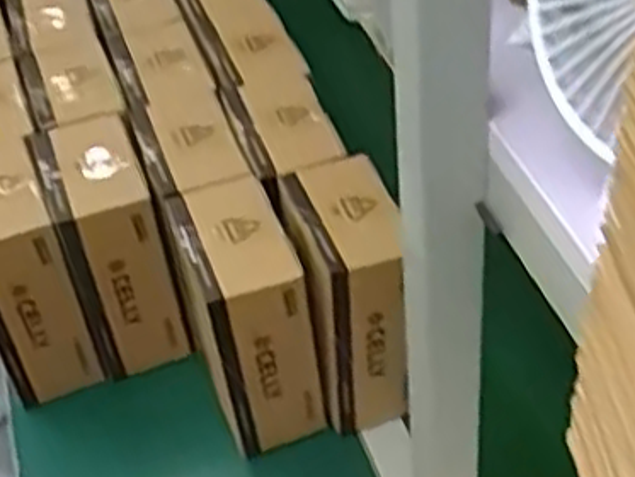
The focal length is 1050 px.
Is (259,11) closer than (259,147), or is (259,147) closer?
(259,147)

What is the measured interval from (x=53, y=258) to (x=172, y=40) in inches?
11.50

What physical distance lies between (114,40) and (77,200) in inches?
8.95

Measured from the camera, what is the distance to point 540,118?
0.548 metres

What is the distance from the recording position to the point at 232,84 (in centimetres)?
106.8

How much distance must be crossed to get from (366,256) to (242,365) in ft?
0.473

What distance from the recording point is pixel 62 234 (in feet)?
3.114

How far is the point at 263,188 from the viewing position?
3.033 ft

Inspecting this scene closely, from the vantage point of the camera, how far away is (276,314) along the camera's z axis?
0.863 metres

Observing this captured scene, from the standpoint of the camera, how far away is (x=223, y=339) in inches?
35.02

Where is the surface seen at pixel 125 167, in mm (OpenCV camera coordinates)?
(-184, -67, 1033)

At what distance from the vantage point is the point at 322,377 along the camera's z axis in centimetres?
92.3

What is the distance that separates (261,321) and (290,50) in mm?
355

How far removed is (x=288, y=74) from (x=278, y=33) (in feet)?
0.156

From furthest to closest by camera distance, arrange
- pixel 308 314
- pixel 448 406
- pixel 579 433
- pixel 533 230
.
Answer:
pixel 308 314, pixel 448 406, pixel 533 230, pixel 579 433

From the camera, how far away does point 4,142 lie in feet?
3.786

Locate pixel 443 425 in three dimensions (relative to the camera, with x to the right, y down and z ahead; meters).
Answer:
(0.088, 0.130, 0.725)

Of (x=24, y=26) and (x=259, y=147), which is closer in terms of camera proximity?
(x=259, y=147)

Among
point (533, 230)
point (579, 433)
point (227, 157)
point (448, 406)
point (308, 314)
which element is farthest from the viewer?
point (227, 157)

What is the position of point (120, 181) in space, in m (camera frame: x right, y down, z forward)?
(-0.190, -0.055, 1.040)

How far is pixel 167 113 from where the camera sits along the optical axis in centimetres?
102.4

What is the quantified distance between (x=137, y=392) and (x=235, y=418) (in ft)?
0.666

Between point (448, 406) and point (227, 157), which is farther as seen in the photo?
point (227, 157)
